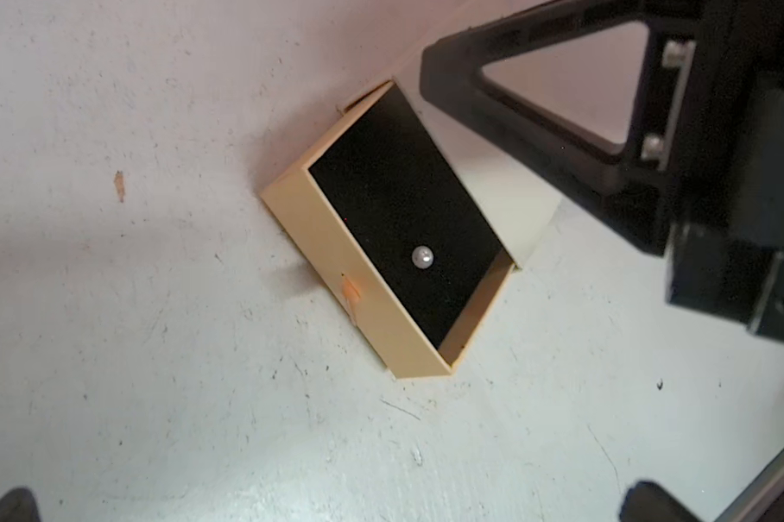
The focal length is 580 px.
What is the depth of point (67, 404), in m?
0.165
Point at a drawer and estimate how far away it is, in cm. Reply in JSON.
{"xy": [386, 314], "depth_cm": 20.6}
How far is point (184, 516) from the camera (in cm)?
17.5
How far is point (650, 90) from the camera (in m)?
0.144
